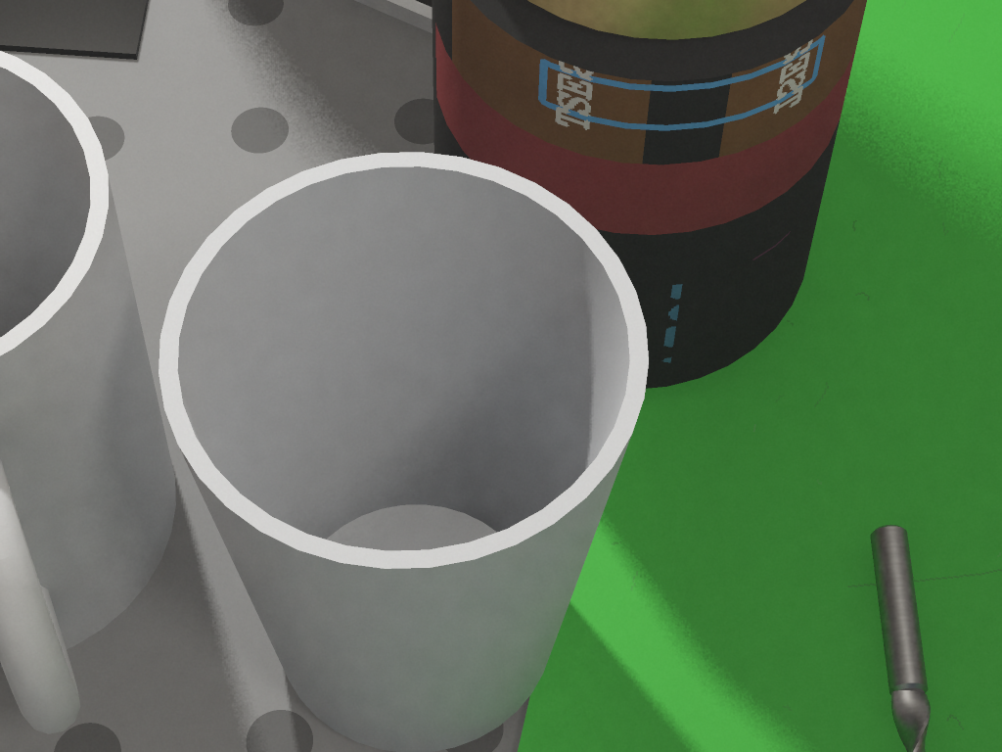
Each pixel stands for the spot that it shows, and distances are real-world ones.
Distance (the spot at pixel (421, 95), the spot at pixel (779, 70)) ... 146 mm
d(the spot at pixel (445, 114), the cup at pixel (406, 429)) ... 60 mm
camera-to-cup at pixel (406, 429) distance ... 442 mm
the spot at pixel (163, 281) depth estimate ... 497 mm
